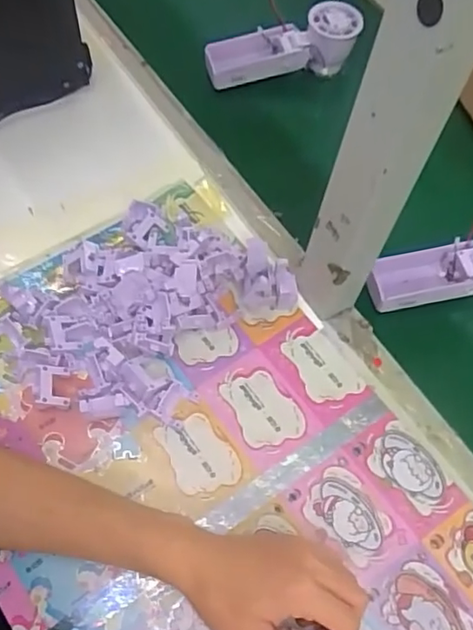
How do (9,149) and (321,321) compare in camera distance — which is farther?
(9,149)

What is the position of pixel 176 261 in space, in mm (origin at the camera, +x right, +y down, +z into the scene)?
(-53, -43, 504)

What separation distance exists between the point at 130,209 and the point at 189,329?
13.8cm

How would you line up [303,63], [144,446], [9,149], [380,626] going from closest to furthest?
[380,626] → [144,446] → [9,149] → [303,63]

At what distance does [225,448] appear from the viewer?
451mm

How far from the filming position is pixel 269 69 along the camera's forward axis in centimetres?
69.6

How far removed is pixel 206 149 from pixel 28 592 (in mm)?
468

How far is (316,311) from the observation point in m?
0.52

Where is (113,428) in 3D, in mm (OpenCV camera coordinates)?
(-102, 95, 452)

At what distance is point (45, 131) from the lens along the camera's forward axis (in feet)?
2.06

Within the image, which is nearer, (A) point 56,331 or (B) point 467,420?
(A) point 56,331

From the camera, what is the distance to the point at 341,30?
2.271 ft

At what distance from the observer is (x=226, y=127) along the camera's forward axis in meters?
0.74

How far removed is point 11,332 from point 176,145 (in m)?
0.27

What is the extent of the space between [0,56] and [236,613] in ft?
1.83

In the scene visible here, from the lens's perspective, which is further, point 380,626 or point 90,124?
point 90,124

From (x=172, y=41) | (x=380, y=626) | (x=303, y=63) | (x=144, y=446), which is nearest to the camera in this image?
(x=380, y=626)

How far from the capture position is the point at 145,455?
44.3 cm

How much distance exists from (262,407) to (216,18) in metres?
0.94

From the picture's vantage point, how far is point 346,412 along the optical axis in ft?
1.55

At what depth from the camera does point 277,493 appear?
0.44 meters

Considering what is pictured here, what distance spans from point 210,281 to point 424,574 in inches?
11.65

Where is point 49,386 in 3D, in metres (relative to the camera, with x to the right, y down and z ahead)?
(-0.155, 0.060, 0.456)
